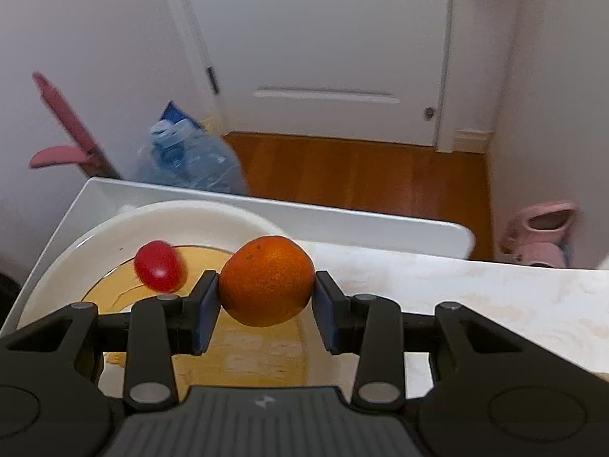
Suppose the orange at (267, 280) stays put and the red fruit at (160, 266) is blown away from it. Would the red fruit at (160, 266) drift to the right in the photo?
no
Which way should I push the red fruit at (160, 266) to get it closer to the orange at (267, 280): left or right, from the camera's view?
right
